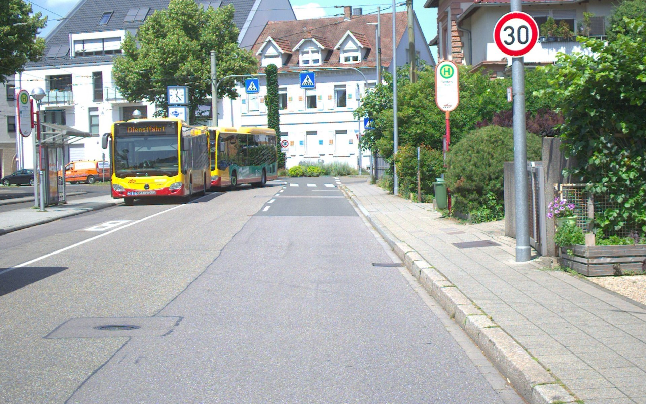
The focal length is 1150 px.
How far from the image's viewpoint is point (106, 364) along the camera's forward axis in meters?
9.03

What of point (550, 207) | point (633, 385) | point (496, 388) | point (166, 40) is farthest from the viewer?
point (166, 40)

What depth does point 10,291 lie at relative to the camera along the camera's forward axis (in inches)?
568

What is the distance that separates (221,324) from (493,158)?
14166mm

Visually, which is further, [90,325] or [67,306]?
[67,306]

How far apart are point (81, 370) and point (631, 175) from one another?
8139 millimetres

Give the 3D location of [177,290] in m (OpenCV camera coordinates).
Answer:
(-1.78, 1.14, 14.33)

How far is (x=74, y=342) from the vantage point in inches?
400

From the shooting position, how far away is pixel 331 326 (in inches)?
442

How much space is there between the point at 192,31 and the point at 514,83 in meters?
34.6

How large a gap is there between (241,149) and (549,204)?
43854 mm

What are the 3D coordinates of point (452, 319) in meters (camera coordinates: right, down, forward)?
(1.34, 1.23, 11.73)

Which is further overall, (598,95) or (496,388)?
(598,95)

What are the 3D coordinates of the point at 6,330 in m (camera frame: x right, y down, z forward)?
(-2.97, 1.24, 10.91)

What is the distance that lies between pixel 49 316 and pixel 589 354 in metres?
5.82

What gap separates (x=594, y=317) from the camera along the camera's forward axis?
34.4 feet

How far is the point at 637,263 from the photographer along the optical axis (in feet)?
43.9

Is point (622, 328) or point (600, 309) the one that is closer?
point (622, 328)

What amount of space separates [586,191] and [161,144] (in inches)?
1081

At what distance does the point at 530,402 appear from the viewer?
7772mm

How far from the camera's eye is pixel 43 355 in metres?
9.54

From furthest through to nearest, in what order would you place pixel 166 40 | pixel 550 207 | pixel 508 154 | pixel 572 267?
1. pixel 166 40
2. pixel 508 154
3. pixel 550 207
4. pixel 572 267

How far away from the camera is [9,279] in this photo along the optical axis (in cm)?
1592
